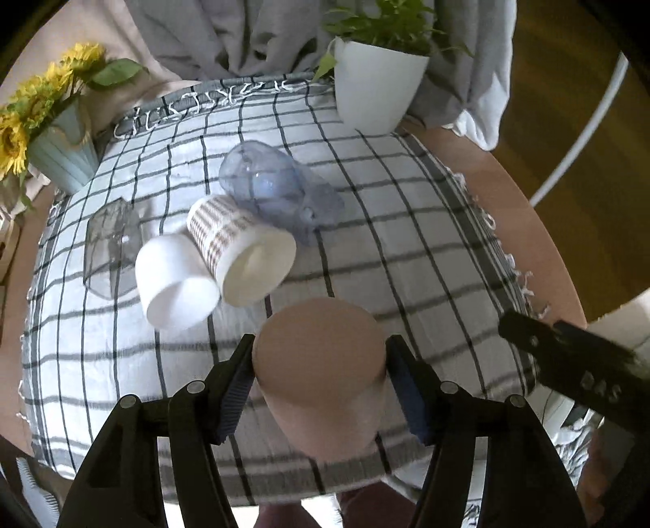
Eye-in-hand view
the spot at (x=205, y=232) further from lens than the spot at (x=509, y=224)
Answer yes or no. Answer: No.
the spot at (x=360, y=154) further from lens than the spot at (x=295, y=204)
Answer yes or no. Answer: Yes.
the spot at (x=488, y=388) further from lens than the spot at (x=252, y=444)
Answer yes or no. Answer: Yes.
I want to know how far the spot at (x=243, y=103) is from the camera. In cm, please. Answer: 36.7cm.
